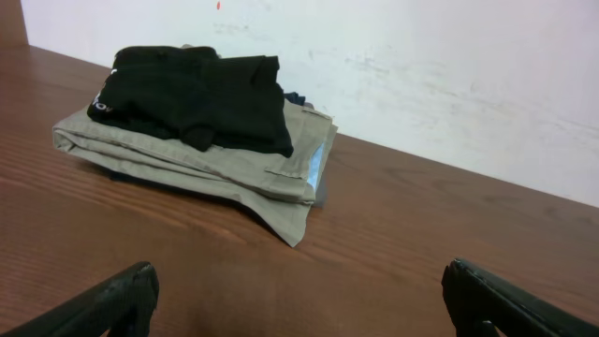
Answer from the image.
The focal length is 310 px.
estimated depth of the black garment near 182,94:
323 mm
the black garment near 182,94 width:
202 mm
